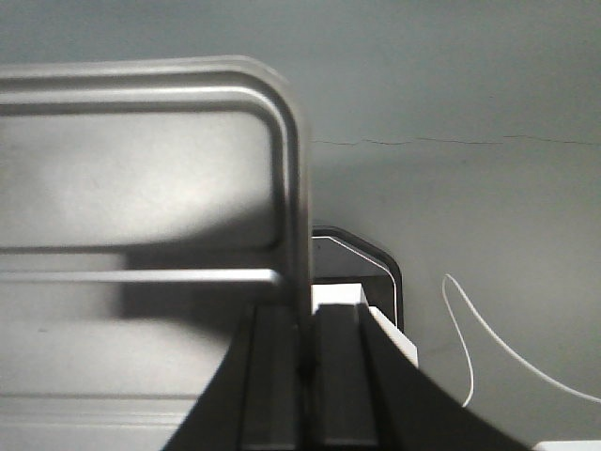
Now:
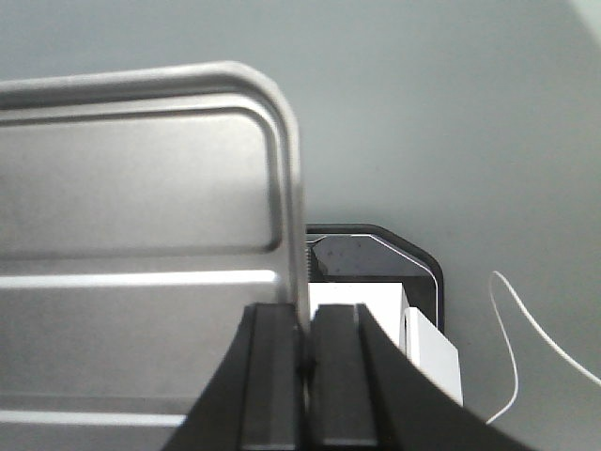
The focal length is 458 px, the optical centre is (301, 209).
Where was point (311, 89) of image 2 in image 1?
hidden
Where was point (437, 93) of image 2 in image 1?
[388, 97]
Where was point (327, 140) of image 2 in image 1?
hidden
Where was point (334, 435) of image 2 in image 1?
on the gripper
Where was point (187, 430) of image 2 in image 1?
on the gripper
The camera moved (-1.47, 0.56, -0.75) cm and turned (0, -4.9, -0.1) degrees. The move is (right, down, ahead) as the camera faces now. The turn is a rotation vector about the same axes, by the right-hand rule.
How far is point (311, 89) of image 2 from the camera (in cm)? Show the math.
Same point in image 1: hidden, so can't triangulate
Estimated depth ≈ 100.7 cm
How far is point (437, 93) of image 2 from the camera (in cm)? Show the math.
Same point in image 1: (388, 97)
Lens distortion: small
With the camera's turn undone = (388, 97) rotated by (0, 4.9, 0.1) degrees = (430, 95)
Shift in x = 430 - 437 = -7 px, too small to triangulate
Estimated depth ≈ 88.9 cm
